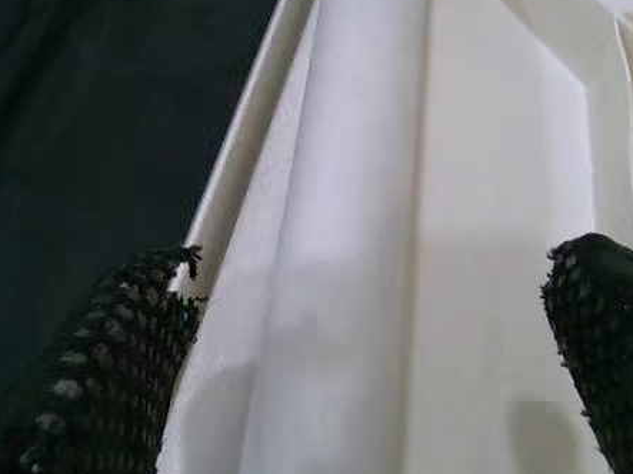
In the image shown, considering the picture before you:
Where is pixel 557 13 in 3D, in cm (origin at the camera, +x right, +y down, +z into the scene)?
(9.1, -8.4, 21.9)

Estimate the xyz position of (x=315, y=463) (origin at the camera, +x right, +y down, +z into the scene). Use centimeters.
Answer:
(0.0, 4.1, 10.5)

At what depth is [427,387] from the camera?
15.5cm

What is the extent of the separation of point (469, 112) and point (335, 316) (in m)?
0.12

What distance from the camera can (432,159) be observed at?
0.643 ft

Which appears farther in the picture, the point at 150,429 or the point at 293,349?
the point at 293,349

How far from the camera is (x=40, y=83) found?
0.845ft

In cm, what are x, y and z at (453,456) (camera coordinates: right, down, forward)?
(3.4, 5.4, 14.4)

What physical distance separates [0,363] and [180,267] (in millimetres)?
126

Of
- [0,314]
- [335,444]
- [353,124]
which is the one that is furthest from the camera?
[0,314]

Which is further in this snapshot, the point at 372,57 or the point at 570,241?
the point at 372,57

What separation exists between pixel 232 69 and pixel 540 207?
0.462ft

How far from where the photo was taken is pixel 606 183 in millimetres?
178

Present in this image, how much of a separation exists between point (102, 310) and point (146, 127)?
17.4 cm

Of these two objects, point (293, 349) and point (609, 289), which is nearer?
point (609, 289)

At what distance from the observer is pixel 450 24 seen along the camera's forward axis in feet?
0.75

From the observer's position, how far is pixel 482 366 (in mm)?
156

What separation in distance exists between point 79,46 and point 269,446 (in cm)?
22.8

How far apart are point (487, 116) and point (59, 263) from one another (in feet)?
0.52

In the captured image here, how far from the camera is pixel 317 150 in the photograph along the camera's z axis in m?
0.14

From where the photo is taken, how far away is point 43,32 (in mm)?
277

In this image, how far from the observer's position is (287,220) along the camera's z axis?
0.451ft

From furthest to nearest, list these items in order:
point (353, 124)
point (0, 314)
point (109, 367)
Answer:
point (0, 314), point (353, 124), point (109, 367)
